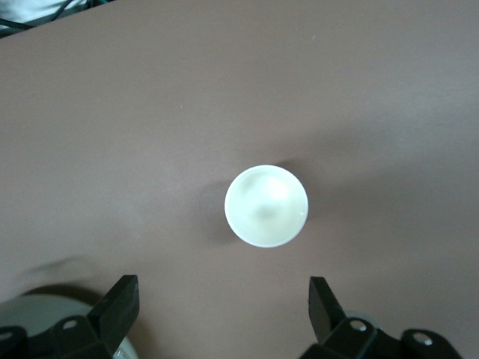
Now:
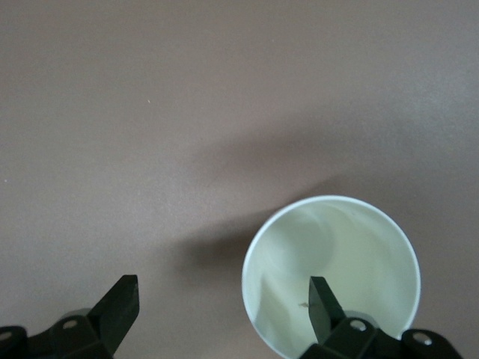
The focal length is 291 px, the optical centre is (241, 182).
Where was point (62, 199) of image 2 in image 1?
[126, 161]
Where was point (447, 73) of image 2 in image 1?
[360, 103]
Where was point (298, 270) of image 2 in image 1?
[262, 213]
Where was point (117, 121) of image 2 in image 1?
[161, 117]
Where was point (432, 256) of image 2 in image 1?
[342, 211]
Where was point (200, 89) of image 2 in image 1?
[212, 101]
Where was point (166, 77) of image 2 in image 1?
[192, 92]
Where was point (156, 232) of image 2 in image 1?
[180, 184]
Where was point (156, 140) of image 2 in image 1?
[184, 130]
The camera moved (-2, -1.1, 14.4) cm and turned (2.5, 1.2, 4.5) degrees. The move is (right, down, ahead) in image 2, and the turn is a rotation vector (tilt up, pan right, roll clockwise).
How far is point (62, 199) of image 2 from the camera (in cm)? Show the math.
Same point in image 1: (126, 161)
Lens distortion: small
Corrected for the turn = (126, 161) rotated by (-2.5, -1.2, -4.5) degrees = (118, 183)
Shift in x = 118 - 62 = 56 px
Pixels from centre = 118 - 241 = -123 px
Depth = (focal length * move right - pixels from centre * move ahead) / shift = (291 * (-2) - (-123) * 14.4) / 56 = (-582 - (-1771.2)) / 56 = 1189.2 / 56 = 21.2 cm
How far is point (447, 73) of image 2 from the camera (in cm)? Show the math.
Same point in image 1: (360, 103)
Lens distortion: small
Corrected for the turn = (360, 103) rotated by (-2.5, -1.2, -4.5) degrees = (346, 108)
Shift in x = 346 - 447 = -101 px
Pixels from centre = 346 - 241 = 105 px
Depth = (focal length * move right - pixels from centre * move ahead) / shift = (291 * (-2) - 105 * 14.4) / (-101) = (-582 - 1512) / (-101) = -2094 / (-101) = 20.7 cm
